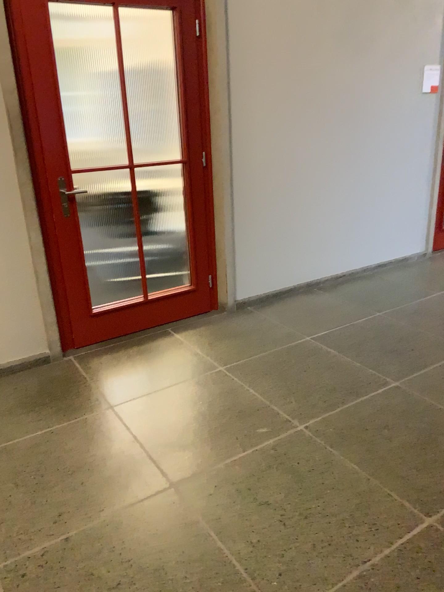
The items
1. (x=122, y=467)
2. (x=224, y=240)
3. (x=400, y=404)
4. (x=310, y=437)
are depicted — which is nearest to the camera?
(x=122, y=467)

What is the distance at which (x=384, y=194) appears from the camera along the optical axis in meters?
4.27

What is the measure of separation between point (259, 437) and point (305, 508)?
464mm

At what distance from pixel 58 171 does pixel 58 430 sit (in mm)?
1423

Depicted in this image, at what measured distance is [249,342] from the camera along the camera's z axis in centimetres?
314

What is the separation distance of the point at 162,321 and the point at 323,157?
1.77 meters

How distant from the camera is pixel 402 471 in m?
1.98

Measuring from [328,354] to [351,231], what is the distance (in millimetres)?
1572

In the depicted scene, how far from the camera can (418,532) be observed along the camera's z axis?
1.70 meters

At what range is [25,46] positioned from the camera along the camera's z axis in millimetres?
2527

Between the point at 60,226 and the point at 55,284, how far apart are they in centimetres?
35

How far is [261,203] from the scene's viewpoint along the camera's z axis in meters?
3.58

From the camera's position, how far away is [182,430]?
231cm

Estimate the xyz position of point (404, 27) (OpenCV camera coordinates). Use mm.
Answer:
(1461, -2082, 3912)

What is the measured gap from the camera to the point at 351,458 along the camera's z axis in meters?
2.08

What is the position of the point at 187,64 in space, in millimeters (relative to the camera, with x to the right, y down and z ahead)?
(-213, -1422, 3111)

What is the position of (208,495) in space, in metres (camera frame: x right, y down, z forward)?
(-0.05, 0.79, 1.90)

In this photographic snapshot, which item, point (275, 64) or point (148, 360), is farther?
point (275, 64)

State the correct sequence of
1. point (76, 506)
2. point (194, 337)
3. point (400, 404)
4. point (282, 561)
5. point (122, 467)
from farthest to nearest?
point (194, 337), point (400, 404), point (122, 467), point (76, 506), point (282, 561)

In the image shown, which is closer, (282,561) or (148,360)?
(282,561)

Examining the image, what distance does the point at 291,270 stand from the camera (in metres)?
3.93

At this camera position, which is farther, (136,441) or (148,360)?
(148,360)

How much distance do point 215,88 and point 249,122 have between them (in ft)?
1.12
